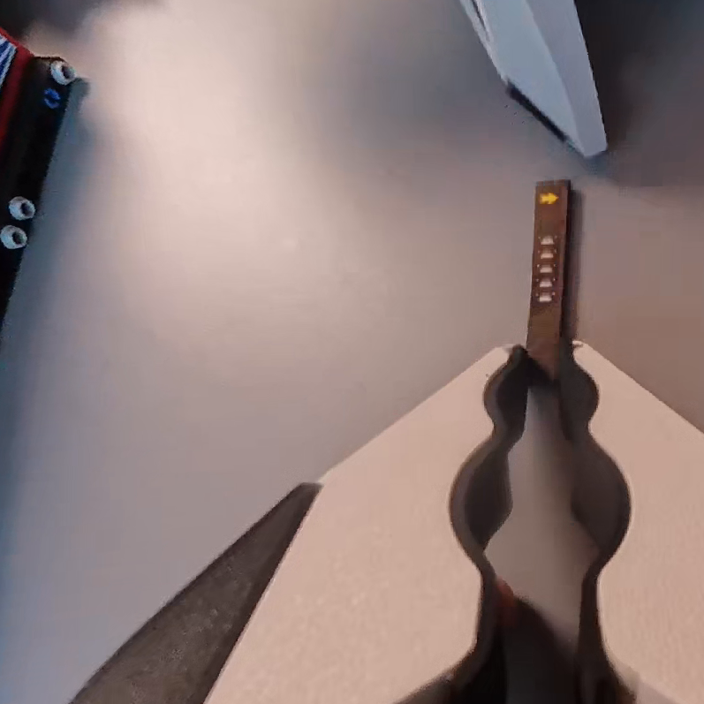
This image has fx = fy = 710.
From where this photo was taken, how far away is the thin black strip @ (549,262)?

154 millimetres

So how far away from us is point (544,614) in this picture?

136 millimetres

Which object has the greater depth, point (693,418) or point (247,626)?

point (693,418)

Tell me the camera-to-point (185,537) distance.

176 millimetres

